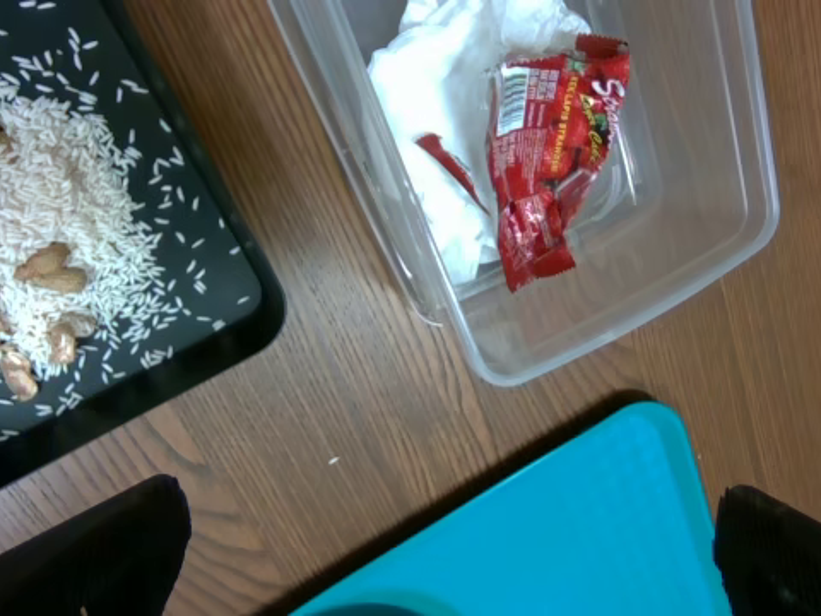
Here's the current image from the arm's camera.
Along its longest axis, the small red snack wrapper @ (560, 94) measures 11 centimetres.
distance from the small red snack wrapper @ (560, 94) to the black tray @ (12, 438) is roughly 32 centimetres
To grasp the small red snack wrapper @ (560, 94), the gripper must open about 6 centimetres.
